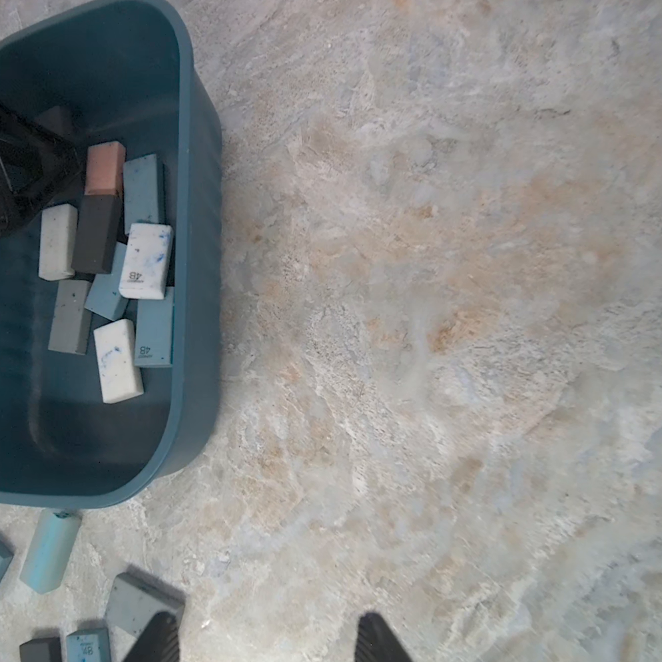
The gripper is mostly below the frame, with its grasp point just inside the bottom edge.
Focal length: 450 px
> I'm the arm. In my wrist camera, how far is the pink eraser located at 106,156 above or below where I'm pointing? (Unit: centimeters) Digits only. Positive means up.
8.0
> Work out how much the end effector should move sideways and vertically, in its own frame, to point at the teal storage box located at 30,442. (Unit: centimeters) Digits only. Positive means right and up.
[-15.7, -7.4]
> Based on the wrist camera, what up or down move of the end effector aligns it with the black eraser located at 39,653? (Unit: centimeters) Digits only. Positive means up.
-17.4
